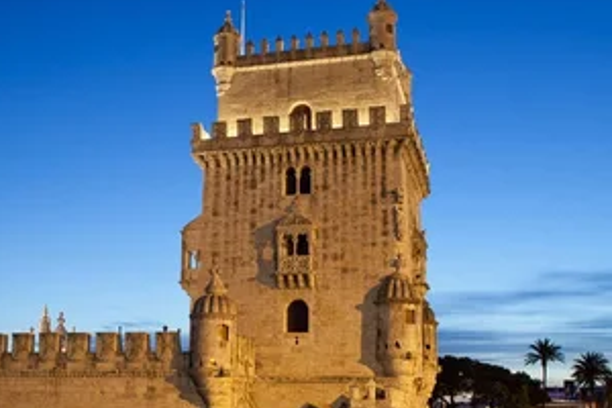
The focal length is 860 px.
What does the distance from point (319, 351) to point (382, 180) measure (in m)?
7.86

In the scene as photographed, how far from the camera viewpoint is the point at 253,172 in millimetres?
39266

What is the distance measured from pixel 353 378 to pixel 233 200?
966cm

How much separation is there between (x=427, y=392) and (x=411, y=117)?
12173 millimetres

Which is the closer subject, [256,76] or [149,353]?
[149,353]

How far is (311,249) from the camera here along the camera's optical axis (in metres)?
37.4

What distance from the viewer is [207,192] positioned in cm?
3960

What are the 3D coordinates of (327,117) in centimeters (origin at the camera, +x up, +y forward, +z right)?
(389, 3978, 92)

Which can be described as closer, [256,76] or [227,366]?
[227,366]

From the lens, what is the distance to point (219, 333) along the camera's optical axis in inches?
1316

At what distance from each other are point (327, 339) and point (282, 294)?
2.82 m

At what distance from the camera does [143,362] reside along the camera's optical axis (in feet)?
113

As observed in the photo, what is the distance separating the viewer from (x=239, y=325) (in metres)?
37.7

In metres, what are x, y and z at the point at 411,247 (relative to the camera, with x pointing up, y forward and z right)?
(-1.95, 38.45, 4.57)

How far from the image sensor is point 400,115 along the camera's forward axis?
38640 mm

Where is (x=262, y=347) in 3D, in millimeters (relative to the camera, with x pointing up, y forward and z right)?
(-6251, 37228, -1910)

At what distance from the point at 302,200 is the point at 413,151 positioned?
17.8ft

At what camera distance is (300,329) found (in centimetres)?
3741

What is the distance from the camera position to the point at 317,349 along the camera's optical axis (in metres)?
36.8

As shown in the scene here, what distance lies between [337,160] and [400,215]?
3766 millimetres
